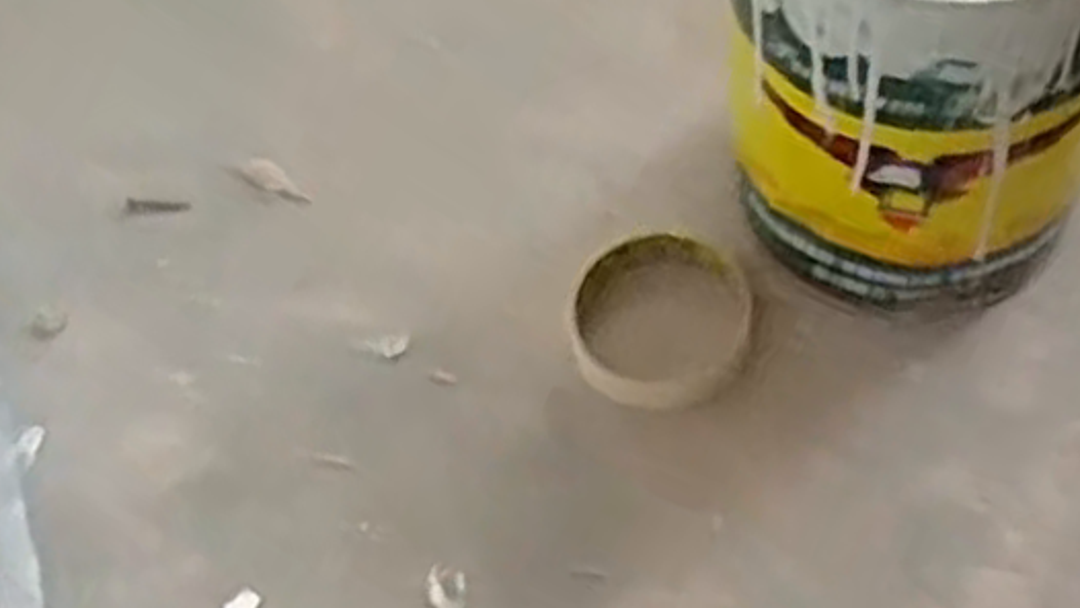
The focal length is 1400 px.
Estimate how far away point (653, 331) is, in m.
0.62
